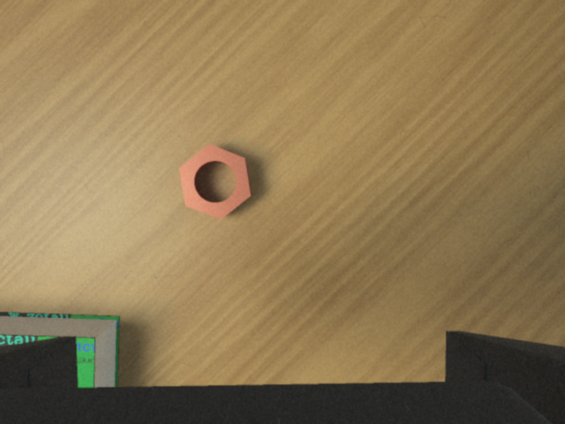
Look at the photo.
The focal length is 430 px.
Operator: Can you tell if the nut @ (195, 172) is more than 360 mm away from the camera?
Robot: no
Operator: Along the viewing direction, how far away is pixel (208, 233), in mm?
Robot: 229
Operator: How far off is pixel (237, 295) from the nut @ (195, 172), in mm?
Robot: 69
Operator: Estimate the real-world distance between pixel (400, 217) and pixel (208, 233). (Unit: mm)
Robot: 102
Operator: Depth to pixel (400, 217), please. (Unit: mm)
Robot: 233
